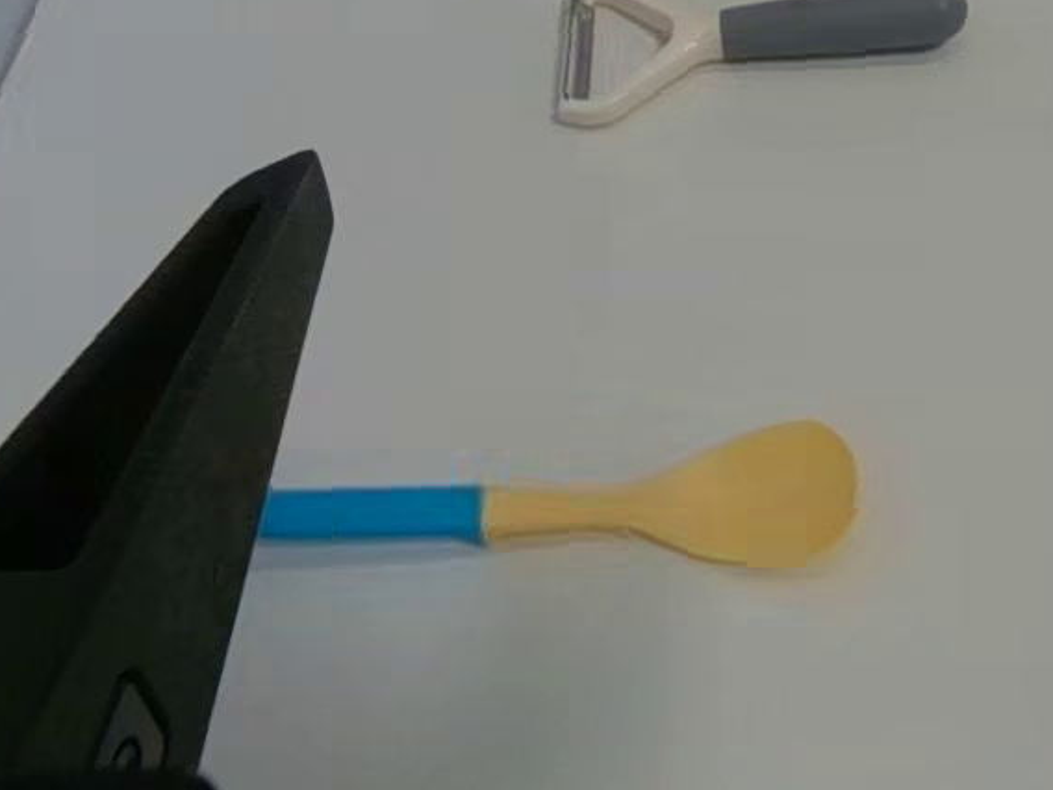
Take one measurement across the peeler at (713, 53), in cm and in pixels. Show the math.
Physical span ≈ 13.2 cm
Edge pixels: (561, 57), (930, 49)
Apparent span = sqrt((930 - 561)^2 + (57 - 49)^2) = 369 px
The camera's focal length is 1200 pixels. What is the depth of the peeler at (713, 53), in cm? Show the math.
Depth = focal length * physical span / apparent span = 1200 * 13.2 / 369 = 42.9 cm
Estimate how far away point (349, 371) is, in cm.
36.8
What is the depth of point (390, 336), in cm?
37.4
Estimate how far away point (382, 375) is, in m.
0.37
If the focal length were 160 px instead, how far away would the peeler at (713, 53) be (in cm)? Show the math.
Depth = focal length * physical span / apparent span = 160 * 13.2 / 369 = 5.7 cm
